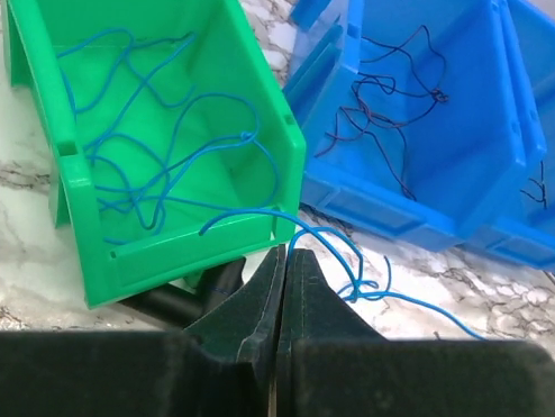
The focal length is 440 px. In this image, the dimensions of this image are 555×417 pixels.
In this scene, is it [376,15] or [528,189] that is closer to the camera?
[376,15]

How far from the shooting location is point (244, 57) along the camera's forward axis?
0.840ft

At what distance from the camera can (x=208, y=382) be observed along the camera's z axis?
0.044 meters

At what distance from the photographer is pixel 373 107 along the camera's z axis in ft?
1.314

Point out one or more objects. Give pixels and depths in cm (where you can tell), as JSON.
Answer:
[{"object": "green bin", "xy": [174, 251], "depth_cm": 22.6}, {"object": "blue bins", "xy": [399, 220], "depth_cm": 30.8}, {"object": "blue cable", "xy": [357, 293]}]

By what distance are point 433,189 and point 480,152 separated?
0.050 meters

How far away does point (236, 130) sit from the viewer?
28.0cm

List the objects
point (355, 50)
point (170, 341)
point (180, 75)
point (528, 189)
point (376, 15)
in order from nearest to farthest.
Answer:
point (170, 341) → point (355, 50) → point (180, 75) → point (376, 15) → point (528, 189)

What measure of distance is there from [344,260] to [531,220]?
0.251 m

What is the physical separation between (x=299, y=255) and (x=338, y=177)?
0.504 ft

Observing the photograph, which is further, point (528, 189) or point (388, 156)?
point (528, 189)

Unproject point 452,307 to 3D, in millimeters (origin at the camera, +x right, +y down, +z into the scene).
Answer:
(146, 83, 357)

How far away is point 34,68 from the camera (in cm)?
19.1

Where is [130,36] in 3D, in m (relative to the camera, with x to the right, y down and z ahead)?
(-0.096, -0.114, 0.296)

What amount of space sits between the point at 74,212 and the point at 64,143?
0.029 meters

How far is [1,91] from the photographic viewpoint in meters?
0.262

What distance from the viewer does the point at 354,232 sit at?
0.340 meters

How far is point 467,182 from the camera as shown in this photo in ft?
1.030
